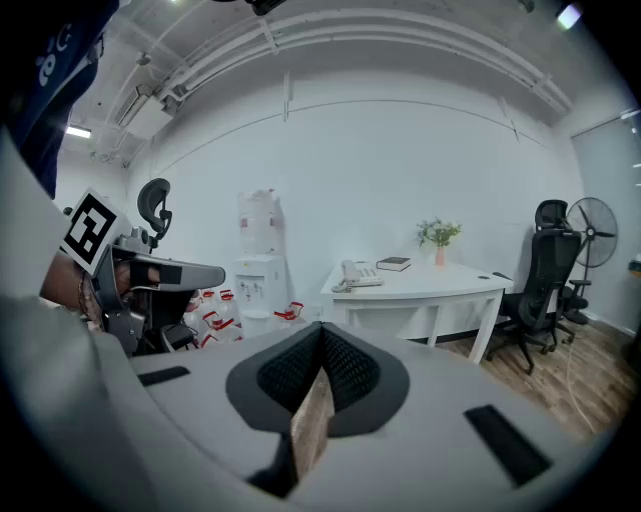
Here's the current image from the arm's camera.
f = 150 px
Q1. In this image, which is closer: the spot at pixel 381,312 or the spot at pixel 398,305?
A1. the spot at pixel 398,305

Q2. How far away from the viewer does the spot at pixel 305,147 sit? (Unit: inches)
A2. 44.6 in

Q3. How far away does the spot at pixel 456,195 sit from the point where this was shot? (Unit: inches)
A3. 36.2 in

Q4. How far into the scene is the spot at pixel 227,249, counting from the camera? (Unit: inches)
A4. 53.9 in

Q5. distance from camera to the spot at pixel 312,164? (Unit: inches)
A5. 44.6 in

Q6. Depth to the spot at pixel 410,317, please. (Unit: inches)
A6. 43.4 in

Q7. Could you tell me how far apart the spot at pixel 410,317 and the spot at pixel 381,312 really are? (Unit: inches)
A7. 10.4 in

